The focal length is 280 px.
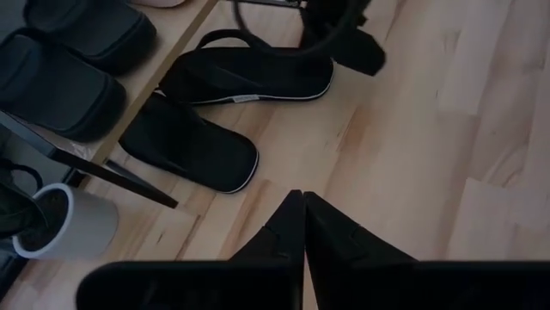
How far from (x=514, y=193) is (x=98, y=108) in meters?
0.419

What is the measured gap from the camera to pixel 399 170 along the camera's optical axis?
324 mm

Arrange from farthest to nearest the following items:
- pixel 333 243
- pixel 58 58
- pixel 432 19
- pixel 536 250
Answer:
pixel 432 19 → pixel 58 58 → pixel 536 250 → pixel 333 243

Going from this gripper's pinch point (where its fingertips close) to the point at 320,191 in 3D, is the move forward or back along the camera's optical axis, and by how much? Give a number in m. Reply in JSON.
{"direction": "forward", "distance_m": 0.230}

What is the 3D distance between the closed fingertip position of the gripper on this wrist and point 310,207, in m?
0.021

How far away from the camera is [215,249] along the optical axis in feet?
1.136

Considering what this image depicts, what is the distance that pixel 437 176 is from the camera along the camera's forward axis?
12.16 inches

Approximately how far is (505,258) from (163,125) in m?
0.445

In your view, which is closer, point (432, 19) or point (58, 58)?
point (58, 58)

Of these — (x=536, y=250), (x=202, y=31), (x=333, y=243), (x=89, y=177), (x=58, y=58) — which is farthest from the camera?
(x=202, y=31)

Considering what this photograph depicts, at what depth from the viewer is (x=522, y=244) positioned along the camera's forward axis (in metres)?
0.263

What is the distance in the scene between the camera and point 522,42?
344 millimetres

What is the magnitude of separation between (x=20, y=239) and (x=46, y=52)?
0.758ft

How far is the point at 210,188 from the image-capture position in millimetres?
376

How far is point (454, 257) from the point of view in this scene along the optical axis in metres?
0.274

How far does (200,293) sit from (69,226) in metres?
0.394

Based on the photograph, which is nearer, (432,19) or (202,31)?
(432,19)

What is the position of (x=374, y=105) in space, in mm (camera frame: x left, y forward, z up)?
(-128, 366, 69)

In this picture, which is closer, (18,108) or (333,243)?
(333,243)

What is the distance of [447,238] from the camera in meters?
0.282

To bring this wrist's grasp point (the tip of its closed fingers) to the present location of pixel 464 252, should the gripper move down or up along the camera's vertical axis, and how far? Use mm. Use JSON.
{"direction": "down", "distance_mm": 75}

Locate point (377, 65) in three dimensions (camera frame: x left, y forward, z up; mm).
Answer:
(-104, 286, 95)

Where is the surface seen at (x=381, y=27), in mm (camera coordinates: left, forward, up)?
(-158, 415, 196)

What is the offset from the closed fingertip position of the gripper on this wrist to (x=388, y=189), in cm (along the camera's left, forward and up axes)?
(-11.8, 20.8, -1.8)

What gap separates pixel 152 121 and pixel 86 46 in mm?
147

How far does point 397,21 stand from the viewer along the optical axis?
1.352 ft

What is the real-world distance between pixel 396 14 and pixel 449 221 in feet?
1.025
